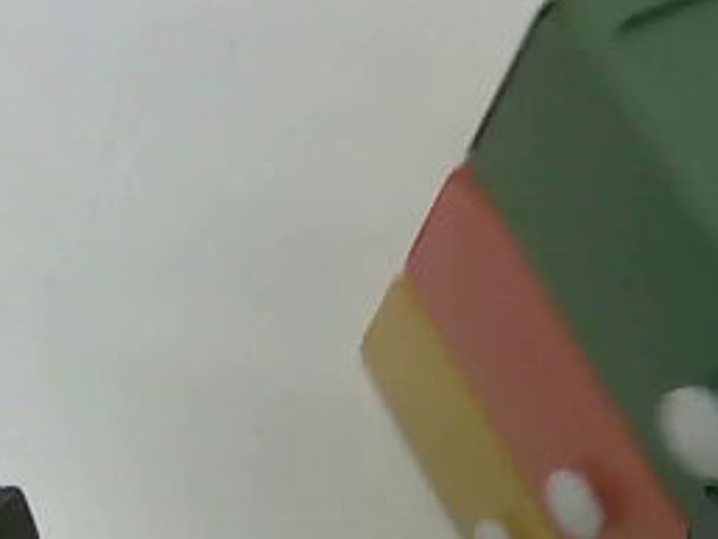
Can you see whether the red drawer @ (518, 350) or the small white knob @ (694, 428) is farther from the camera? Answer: The red drawer.
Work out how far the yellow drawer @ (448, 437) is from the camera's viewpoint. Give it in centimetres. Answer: 37.6 centimetres.
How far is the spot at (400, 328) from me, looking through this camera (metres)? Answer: 0.372 metres.
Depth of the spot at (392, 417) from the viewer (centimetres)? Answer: 41.5 centimetres.
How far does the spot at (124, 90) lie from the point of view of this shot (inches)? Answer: 17.9 inches.
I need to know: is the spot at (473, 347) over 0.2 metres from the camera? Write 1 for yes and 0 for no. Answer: 1
